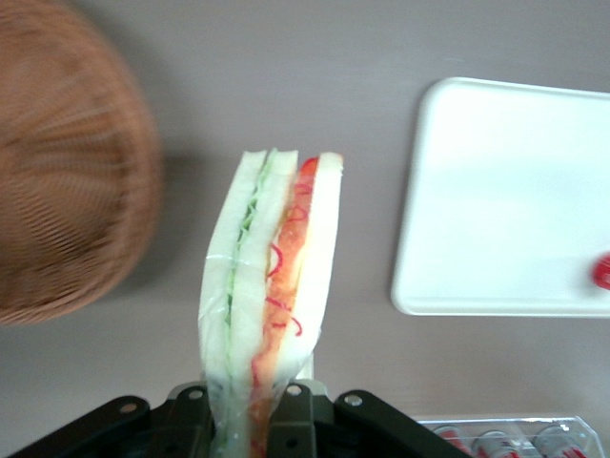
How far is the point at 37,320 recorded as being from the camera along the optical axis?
0.342 meters

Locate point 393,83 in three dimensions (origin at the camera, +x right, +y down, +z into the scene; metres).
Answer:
(0.085, -0.150, 0.368)

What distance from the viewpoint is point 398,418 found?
100 mm

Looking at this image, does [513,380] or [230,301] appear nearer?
[230,301]

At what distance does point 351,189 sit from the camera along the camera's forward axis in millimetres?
396

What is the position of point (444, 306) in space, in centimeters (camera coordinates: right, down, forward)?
(16.9, 9.0, 45.4)

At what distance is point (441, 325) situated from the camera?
464 millimetres

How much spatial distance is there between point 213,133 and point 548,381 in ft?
1.802

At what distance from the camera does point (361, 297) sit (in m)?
0.439

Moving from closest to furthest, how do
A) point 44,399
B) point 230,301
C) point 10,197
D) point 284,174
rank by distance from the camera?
point 230,301 < point 284,174 < point 10,197 < point 44,399

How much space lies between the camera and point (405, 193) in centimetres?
40.4

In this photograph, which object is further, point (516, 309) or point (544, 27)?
point (516, 309)

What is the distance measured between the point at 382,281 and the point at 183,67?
30.7 cm

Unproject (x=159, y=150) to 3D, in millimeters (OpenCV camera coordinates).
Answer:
(-145, -82, 360)

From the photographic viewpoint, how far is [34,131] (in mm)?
327

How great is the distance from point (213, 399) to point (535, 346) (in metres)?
0.515

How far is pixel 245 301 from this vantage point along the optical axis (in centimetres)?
12.7

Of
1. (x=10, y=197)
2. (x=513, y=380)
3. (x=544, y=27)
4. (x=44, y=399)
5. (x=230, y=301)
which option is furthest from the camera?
(x=513, y=380)

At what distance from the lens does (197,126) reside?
358mm

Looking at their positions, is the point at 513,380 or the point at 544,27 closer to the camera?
the point at 544,27

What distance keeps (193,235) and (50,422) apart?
29.5 centimetres

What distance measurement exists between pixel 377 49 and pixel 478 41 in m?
0.103

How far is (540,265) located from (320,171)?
1.335 ft
